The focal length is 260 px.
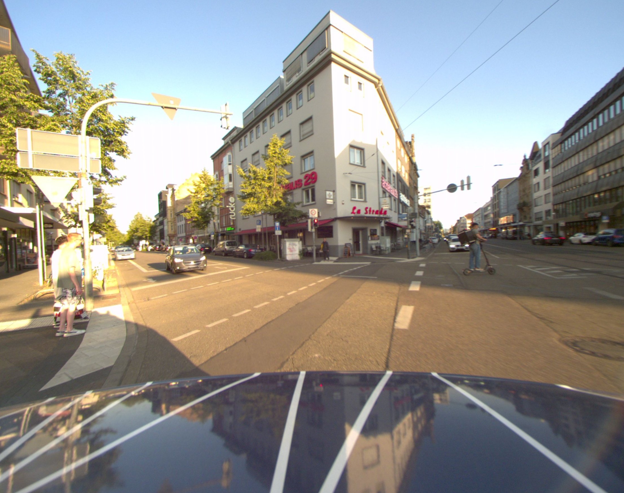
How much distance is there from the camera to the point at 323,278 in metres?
9.99

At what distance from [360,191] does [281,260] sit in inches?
385

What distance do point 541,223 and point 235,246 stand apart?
61.6m

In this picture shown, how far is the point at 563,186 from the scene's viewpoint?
1769 inches

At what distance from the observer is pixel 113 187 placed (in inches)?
434

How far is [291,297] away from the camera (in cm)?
747

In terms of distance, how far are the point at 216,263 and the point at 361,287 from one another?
14149 millimetres

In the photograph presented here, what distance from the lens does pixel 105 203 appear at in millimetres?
27342

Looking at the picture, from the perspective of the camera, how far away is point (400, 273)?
1089cm

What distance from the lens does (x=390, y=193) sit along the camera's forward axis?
29.2 m

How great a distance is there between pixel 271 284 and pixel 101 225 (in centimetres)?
1631

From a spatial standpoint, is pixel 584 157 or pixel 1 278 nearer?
pixel 1 278

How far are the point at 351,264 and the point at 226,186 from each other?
1101 inches

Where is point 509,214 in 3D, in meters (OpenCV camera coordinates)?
(60.62, -9.78, 81.00)

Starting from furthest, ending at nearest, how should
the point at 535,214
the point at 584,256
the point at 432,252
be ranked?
the point at 535,214 > the point at 432,252 > the point at 584,256

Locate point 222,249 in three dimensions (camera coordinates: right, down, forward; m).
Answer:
(-10.03, 0.37, 28.08)

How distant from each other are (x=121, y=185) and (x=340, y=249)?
1484 cm

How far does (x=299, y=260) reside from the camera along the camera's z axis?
19.7 metres

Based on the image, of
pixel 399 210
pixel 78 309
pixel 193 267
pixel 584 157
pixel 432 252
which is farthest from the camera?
pixel 584 157

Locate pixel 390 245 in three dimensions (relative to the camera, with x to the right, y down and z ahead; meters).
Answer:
(7.70, -0.16, 25.83)

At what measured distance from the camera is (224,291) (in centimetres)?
868

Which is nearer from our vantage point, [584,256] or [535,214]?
[584,256]

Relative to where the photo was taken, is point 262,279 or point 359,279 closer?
point 359,279
